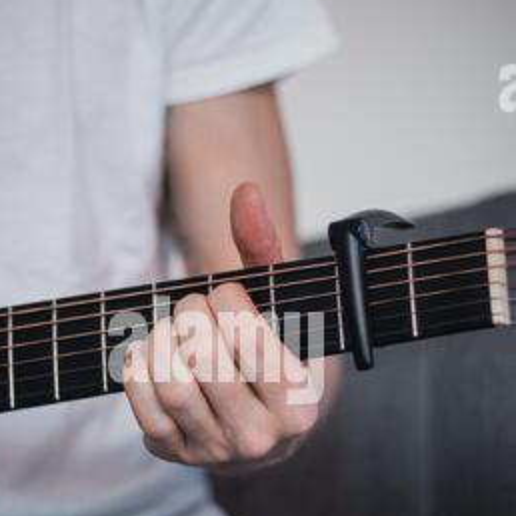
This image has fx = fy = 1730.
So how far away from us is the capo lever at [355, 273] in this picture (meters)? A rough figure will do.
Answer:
Roughly 0.91 meters
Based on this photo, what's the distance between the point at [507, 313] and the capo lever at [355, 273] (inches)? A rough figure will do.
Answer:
Roughly 3 inches
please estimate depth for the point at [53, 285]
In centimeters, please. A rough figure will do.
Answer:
Roughly 114 centimeters
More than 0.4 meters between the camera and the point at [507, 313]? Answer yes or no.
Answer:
Yes
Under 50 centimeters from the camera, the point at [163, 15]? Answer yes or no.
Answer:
No
